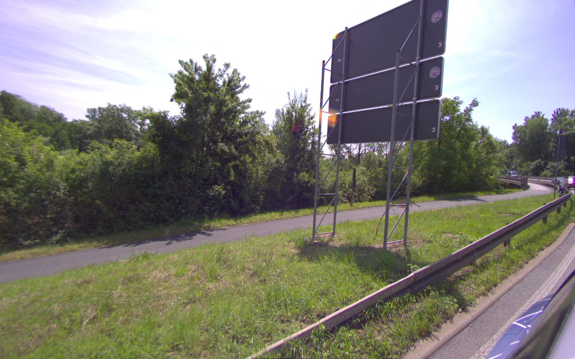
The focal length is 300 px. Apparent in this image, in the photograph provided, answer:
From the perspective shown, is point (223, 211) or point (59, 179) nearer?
point (59, 179)

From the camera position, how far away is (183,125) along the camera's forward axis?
11118 millimetres

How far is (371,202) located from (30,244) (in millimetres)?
13679

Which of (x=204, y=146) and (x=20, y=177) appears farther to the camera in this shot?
(x=204, y=146)

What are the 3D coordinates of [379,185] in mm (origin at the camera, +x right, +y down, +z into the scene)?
(5830, 528, 18130)

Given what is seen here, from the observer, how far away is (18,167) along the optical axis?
965 cm

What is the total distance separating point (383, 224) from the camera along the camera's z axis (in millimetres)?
8443

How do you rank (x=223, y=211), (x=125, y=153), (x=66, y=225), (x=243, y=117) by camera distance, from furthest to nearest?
1. (x=243, y=117)
2. (x=223, y=211)
3. (x=125, y=153)
4. (x=66, y=225)

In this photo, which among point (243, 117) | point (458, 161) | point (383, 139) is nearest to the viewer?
point (383, 139)

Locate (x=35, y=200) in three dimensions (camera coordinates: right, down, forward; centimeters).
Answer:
(-738, 70, 884)

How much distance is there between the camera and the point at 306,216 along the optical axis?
1225 centimetres

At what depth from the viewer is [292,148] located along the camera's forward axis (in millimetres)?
15671

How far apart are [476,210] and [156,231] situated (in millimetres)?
11780

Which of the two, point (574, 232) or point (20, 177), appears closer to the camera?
point (574, 232)

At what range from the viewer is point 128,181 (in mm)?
10427

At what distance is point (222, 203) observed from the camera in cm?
1199

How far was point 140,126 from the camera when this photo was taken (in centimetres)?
1062

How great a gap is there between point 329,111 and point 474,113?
18.3 metres

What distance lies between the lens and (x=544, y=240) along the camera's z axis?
257 inches

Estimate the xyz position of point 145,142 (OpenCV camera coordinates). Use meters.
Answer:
(-4.84, -1.14, 10.46)

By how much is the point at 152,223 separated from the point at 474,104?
2206 cm

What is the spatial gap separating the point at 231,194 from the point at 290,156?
4738 mm

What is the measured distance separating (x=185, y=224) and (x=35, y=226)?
4305 millimetres
